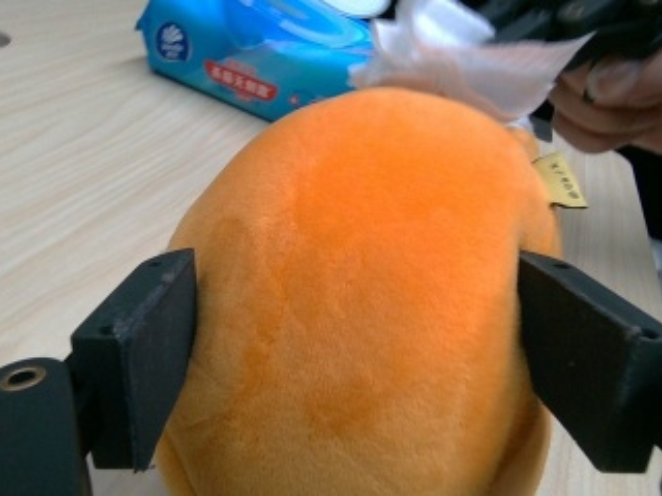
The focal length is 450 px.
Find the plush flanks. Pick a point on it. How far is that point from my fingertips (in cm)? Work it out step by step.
Where the fingertips would meet: pixel (348, 278), depth ~ 11.4 cm
Plush flanks: pixel (358, 300), depth ~ 7.7 cm
Ahead = object depth - fingertip depth = 7.7 - 11.4 = -3.7 cm
Right of the fingertips ~ -0.1 cm
Down from the fingertips ~ 0.1 cm
Distance = sqrt(ahead**2 + right**2 + down**2) = sqrt((-3.7)**2 + (-0.1)**2 + 0.1**2) = 3.7 cm
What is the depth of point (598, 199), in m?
0.34
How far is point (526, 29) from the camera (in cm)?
15.2
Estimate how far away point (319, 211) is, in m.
0.08
